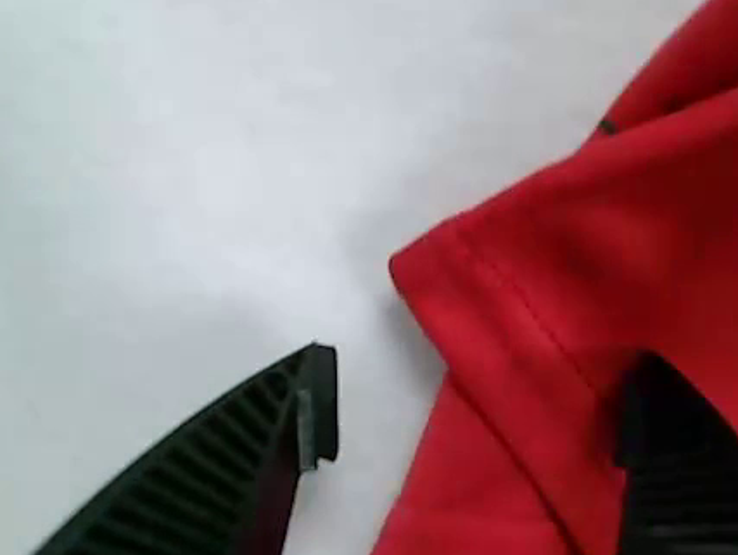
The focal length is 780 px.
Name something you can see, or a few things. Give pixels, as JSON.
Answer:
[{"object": "red cloth", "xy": [719, 242]}]

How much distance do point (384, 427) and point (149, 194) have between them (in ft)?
0.223

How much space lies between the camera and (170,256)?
162 millimetres

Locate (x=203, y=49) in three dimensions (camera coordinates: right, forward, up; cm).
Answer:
(-3.3, 15.7, 4.6)

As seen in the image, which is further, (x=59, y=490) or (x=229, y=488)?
(x=59, y=490)

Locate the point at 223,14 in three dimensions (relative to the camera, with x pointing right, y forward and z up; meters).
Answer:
(-0.029, 0.155, 0.052)

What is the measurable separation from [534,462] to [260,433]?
0.169 feet

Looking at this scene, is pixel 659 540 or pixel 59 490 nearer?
pixel 659 540

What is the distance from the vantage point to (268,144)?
15.5 cm

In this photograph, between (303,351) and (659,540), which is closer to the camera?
(659,540)

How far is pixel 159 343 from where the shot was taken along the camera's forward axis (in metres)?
0.164

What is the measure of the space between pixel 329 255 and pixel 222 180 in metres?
0.027

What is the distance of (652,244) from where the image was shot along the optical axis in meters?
0.127

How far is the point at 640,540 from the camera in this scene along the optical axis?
86mm

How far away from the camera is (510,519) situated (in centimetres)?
14.3

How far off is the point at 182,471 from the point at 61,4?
111 millimetres

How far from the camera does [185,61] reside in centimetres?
15.8

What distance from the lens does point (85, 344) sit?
169 millimetres
